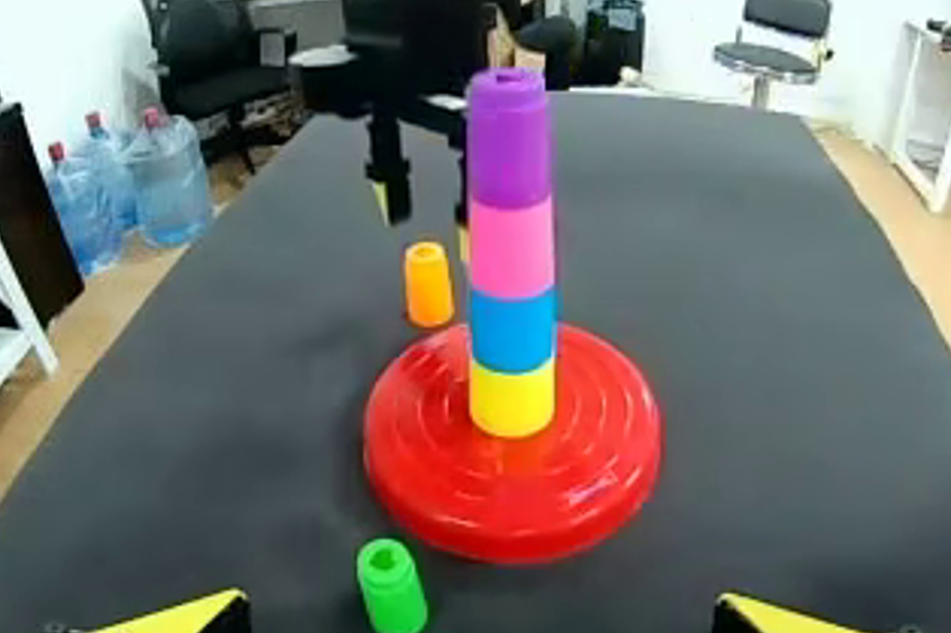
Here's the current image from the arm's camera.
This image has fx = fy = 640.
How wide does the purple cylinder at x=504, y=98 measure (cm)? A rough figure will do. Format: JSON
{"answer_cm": 3}

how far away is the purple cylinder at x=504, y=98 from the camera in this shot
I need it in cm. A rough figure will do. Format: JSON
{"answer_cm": 23}

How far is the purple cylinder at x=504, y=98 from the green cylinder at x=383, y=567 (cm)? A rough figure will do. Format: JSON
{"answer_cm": 20}

